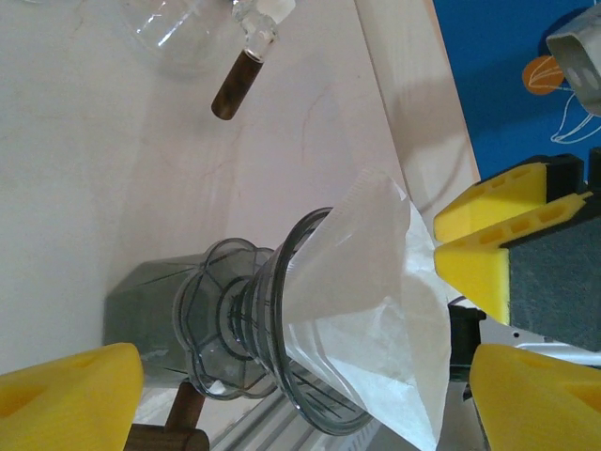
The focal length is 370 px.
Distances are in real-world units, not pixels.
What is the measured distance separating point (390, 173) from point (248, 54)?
44.0 centimetres

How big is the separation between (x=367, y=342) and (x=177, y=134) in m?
0.261

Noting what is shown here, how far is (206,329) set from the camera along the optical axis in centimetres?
19.9

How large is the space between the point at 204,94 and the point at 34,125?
15.9cm

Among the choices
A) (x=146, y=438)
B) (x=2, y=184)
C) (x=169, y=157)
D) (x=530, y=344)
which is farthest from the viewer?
(x=530, y=344)

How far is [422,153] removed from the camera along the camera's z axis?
0.754 metres

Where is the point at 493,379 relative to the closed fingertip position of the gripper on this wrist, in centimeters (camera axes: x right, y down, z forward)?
(4.2, 0.0, -1.0)

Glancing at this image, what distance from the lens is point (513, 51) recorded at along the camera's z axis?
0.626 m

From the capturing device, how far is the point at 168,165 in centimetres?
31.6

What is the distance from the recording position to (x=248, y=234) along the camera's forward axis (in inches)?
14.72

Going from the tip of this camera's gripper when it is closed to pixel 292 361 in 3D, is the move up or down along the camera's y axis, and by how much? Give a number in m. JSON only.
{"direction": "down", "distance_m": 0.023}

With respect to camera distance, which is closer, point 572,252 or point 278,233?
point 572,252

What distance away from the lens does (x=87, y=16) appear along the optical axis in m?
0.285

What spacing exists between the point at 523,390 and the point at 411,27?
773mm

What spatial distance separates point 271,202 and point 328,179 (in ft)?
0.421

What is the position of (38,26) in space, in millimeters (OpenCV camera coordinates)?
(-184, -138, 256)

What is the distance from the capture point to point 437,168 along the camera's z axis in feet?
2.446

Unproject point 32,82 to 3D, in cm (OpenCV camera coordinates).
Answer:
(-18.1, -9.6, 24.6)

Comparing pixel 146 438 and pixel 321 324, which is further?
pixel 146 438

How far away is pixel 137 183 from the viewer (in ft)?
0.954

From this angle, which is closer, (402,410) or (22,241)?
(402,410)

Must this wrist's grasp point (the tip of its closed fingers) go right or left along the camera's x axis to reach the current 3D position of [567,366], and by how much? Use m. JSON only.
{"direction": "right", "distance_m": 0.054}

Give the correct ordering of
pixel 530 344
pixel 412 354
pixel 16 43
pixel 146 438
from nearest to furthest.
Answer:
pixel 412 354, pixel 146 438, pixel 16 43, pixel 530 344

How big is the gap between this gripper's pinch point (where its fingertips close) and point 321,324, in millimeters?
53

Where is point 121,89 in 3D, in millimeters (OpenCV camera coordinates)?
(-145, -109, 296)

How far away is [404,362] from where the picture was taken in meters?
0.152

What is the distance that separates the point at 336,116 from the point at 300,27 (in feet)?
0.450
